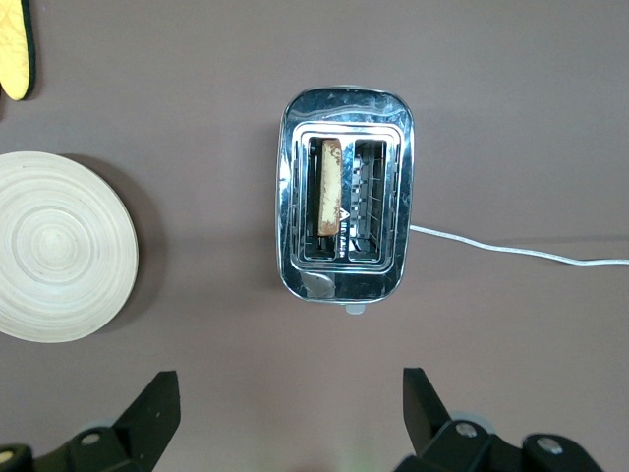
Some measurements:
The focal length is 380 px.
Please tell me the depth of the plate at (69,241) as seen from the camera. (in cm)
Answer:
The depth is 61.1 cm.
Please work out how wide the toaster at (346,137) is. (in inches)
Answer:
Maybe 6.1 in.
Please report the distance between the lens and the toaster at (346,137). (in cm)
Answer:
Looks like 42.2 cm.
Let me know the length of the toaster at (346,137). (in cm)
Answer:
24.6 cm or so.
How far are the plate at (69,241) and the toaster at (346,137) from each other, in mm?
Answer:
approx 488 mm
